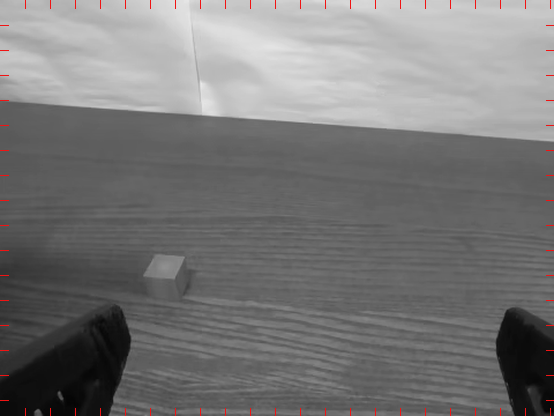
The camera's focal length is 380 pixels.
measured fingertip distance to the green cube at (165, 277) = 24.3 centimeters
